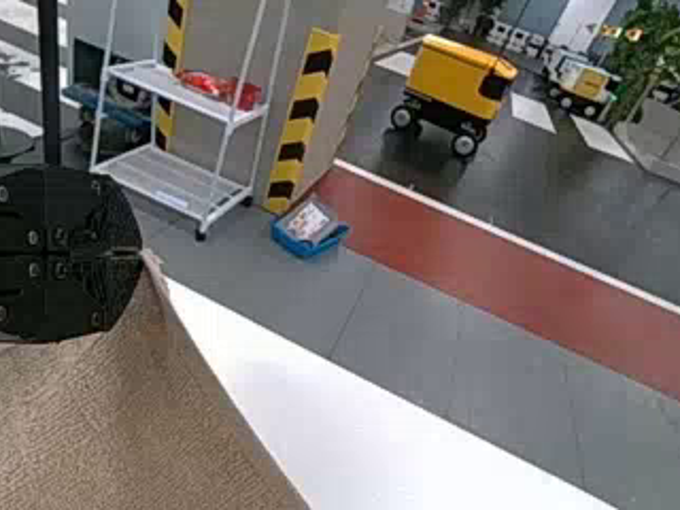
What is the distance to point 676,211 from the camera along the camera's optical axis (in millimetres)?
4446

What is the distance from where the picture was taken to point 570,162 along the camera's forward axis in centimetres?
480.1

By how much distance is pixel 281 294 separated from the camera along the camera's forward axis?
1.666 metres

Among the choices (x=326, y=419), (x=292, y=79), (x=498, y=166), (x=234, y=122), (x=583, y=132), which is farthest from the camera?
(x=583, y=132)

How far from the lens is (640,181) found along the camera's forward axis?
500.1cm

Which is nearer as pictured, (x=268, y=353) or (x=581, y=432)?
(x=268, y=353)

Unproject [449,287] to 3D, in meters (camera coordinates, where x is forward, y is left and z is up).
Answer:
(2.088, -0.476, -0.145)

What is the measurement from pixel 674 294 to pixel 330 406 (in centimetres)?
317.9

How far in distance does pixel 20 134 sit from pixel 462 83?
2.906 metres

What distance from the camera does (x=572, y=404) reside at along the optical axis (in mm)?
1706

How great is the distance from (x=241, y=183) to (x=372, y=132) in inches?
72.49

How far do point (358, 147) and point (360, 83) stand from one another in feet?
2.776

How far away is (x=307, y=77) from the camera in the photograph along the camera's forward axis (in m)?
1.784

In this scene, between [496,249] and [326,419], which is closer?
[326,419]

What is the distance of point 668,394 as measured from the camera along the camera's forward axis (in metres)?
1.955

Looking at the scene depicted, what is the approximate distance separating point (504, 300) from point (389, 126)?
2.223m

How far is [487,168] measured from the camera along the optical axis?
148.59 inches

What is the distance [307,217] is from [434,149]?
7.014 feet

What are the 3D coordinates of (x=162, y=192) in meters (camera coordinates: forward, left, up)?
(1.838, 0.734, 0.260)

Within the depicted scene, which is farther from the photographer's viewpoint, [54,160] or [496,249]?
[496,249]

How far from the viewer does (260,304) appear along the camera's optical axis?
158.5 cm

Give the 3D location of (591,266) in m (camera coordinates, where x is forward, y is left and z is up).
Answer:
(2.790, -1.442, -0.067)

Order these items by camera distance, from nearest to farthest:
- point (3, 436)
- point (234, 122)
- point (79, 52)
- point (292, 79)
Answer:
point (3, 436) < point (234, 122) < point (292, 79) < point (79, 52)
